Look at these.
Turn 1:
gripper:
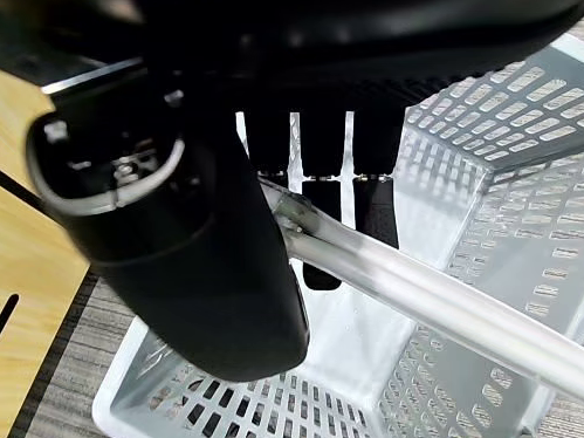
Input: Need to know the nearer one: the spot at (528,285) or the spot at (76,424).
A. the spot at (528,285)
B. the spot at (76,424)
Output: A
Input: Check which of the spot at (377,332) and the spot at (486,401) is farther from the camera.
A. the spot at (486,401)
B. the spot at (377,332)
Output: B
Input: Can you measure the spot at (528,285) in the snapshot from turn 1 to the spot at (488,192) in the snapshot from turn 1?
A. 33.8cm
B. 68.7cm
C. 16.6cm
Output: C
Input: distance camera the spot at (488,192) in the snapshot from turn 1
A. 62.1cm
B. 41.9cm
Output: B
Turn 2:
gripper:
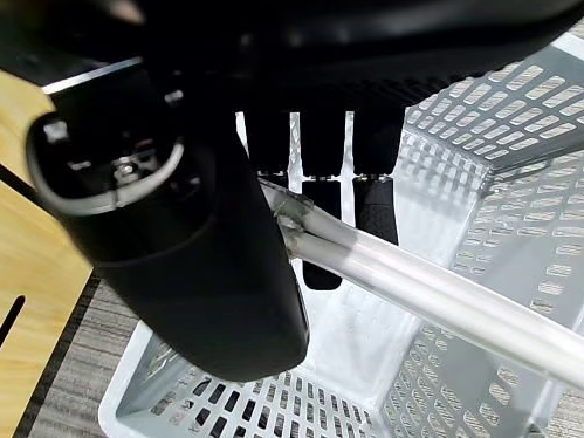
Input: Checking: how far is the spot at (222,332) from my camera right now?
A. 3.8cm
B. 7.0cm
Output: B
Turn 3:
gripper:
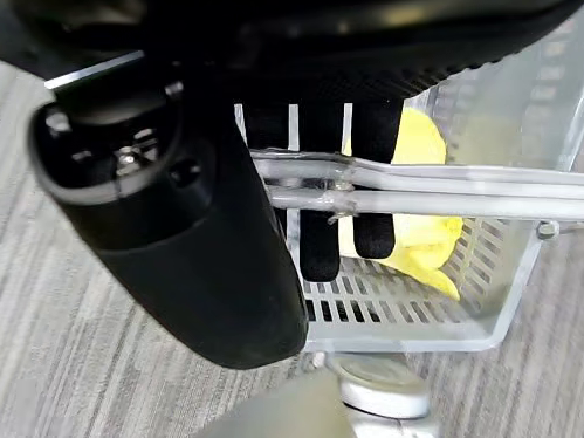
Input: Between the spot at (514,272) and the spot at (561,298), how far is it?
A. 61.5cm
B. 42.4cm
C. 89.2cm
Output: B
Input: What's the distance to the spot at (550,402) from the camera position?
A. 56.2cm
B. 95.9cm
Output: A
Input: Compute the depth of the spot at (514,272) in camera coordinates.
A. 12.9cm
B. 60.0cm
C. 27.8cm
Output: C
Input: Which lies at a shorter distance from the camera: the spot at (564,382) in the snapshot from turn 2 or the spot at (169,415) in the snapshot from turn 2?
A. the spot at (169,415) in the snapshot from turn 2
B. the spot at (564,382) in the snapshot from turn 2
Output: B
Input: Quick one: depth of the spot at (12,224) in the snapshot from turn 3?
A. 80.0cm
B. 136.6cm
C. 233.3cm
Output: A
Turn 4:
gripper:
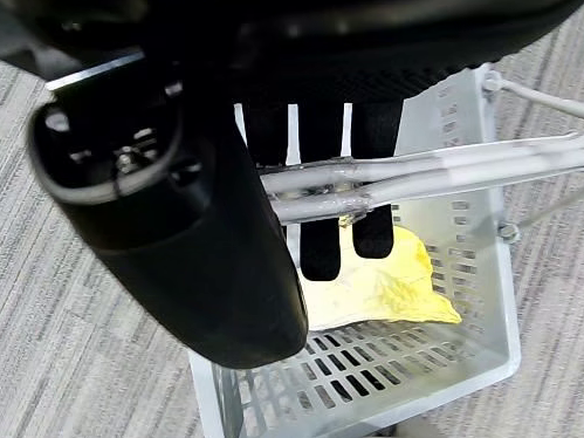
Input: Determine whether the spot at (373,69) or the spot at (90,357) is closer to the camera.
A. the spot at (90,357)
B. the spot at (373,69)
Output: B
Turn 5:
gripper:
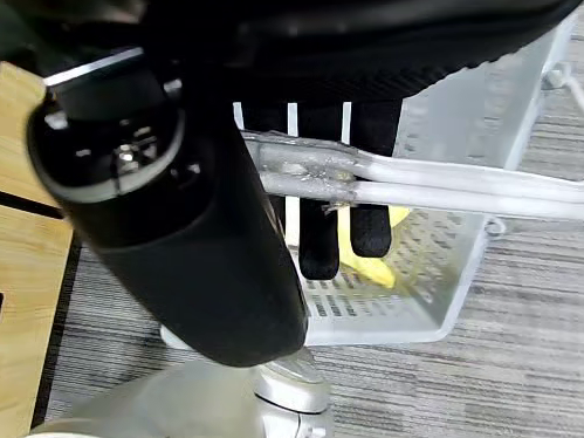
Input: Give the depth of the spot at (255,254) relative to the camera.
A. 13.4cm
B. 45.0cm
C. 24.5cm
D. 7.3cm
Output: D
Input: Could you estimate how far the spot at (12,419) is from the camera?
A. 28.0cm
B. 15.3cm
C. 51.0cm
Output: C
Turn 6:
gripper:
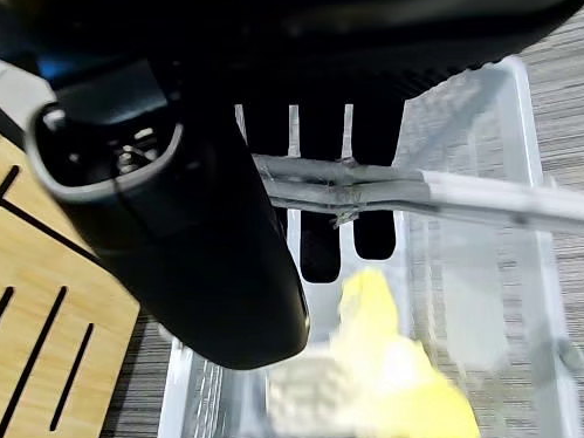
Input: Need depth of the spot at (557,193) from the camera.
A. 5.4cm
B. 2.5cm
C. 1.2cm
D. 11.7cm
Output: D
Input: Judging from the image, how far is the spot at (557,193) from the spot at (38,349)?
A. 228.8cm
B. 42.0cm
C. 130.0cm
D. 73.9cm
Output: D
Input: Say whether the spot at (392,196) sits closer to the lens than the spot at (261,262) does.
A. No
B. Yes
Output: A
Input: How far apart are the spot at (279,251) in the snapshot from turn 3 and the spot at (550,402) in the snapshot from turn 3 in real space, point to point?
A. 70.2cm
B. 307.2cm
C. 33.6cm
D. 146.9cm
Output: A
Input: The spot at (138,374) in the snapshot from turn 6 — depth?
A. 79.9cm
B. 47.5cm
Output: A
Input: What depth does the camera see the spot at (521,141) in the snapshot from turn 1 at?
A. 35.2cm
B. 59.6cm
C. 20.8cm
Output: A
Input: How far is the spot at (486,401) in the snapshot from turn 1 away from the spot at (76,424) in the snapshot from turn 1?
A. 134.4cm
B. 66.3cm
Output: B
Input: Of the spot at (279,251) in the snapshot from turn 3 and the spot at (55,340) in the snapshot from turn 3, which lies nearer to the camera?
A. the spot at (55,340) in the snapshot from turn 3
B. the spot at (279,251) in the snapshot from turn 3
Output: B
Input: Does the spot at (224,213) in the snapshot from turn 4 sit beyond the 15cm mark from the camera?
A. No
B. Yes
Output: A
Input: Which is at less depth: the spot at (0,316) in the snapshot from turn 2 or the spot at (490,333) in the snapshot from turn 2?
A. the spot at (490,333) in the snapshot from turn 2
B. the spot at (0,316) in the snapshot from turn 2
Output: A
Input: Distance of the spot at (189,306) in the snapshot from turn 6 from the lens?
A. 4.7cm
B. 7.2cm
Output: B
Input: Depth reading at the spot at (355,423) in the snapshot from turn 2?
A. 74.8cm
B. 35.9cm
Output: B
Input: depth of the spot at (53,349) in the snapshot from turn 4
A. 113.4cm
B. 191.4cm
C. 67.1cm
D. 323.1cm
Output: C
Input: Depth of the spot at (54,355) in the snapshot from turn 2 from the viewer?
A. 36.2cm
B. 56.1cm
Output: B
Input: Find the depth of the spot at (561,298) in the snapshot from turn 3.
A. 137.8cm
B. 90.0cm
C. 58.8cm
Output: C
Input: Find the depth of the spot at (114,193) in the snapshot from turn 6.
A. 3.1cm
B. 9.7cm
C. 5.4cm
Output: C
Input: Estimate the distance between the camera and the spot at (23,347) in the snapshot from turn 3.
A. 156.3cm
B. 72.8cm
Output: B
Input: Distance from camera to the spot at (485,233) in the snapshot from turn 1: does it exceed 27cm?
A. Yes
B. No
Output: A
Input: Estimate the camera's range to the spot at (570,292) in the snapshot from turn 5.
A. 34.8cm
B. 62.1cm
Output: B
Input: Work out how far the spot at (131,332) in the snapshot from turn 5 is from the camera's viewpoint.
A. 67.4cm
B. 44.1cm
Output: A
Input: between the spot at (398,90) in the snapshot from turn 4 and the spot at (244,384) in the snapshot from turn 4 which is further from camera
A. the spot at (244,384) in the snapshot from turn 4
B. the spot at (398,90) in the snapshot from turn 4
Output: A
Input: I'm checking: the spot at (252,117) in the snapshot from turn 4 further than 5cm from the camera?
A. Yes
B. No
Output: A
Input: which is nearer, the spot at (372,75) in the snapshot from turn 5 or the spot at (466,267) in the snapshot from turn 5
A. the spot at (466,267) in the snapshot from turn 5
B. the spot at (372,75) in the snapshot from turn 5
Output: B
